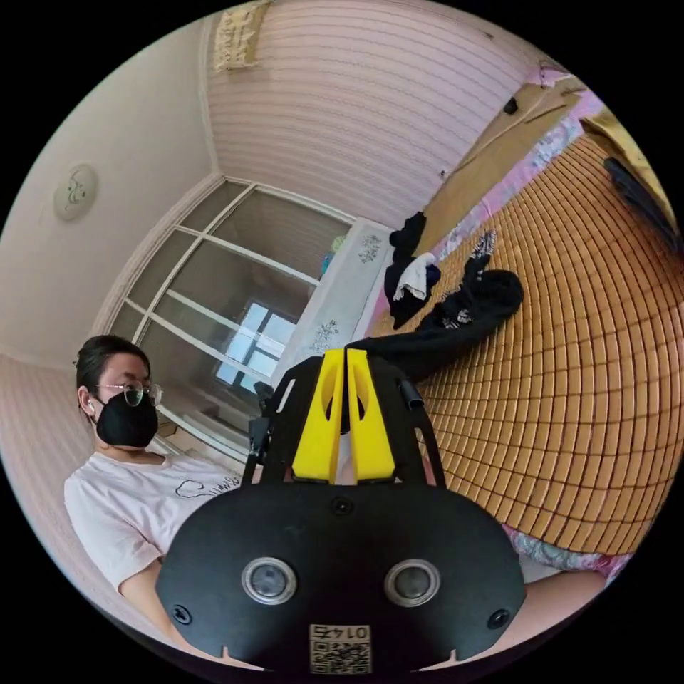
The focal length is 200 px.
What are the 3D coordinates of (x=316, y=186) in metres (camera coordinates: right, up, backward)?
(-0.272, 1.665, -1.652)

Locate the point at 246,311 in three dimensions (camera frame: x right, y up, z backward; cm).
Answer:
(-83.0, 31.3, -158.0)

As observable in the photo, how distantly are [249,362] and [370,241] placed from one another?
1.573 meters

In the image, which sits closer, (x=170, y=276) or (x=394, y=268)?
(x=394, y=268)

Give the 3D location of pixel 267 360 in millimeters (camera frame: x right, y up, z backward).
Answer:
(-614, -101, -1554)

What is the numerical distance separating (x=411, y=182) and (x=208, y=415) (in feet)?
8.637

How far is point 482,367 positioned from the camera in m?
0.379

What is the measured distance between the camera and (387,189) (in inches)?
57.40

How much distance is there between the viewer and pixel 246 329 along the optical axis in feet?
5.152

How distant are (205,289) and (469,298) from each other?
192.9cm

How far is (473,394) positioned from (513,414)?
0.116 m

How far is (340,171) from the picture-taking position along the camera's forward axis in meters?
1.423

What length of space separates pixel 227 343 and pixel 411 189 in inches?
81.27

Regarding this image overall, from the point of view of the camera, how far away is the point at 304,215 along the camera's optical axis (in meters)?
1.887

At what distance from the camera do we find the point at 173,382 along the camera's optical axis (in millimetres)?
1342

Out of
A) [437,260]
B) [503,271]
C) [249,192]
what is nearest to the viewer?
[503,271]

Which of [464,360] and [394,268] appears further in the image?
[394,268]

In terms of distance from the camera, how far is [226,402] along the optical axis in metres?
1.462

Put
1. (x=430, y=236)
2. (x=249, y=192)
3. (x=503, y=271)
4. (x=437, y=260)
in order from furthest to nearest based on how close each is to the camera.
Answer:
(x=249, y=192) > (x=430, y=236) > (x=437, y=260) > (x=503, y=271)

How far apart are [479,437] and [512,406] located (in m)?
0.088

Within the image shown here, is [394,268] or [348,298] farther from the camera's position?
[348,298]

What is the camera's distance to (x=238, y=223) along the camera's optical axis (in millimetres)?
1709

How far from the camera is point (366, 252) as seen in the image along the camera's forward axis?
175.6 cm
